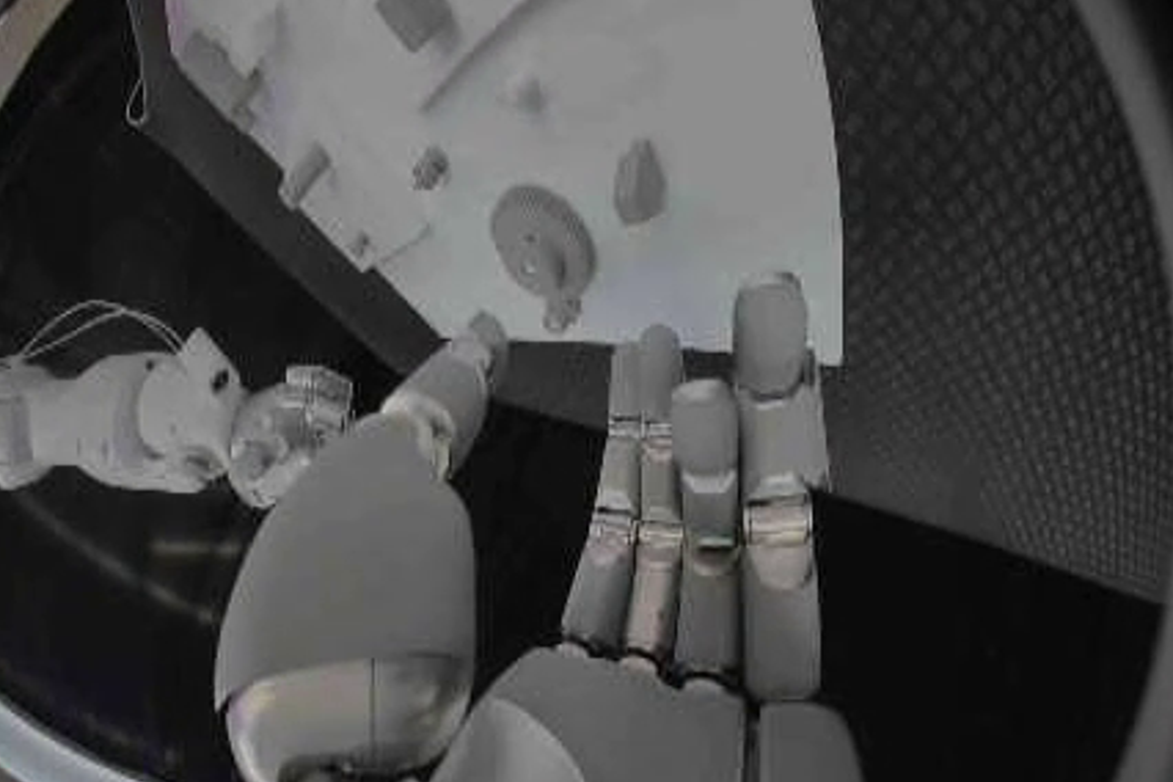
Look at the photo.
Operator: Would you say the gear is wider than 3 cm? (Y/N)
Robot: Y.
